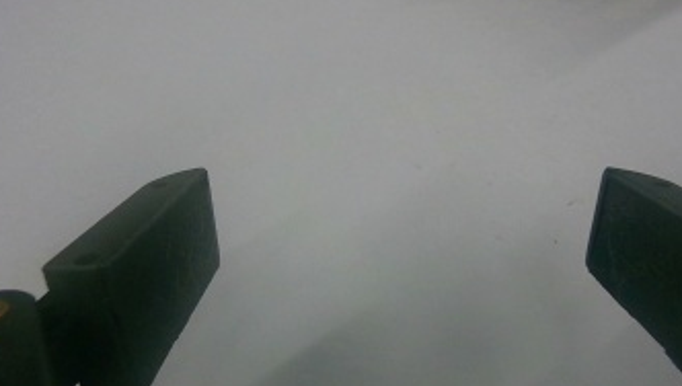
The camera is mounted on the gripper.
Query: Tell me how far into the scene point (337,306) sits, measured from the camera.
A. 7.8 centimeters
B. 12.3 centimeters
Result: B
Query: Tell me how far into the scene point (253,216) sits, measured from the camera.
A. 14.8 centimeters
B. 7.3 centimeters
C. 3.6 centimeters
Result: A
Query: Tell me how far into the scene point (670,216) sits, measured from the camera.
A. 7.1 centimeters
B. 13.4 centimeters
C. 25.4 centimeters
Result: A
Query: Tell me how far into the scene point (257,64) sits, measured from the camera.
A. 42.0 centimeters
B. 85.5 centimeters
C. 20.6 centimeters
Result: C
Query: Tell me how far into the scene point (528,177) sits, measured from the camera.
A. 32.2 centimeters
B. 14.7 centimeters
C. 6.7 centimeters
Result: B
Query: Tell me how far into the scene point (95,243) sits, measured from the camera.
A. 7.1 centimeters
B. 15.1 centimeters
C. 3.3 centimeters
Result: A
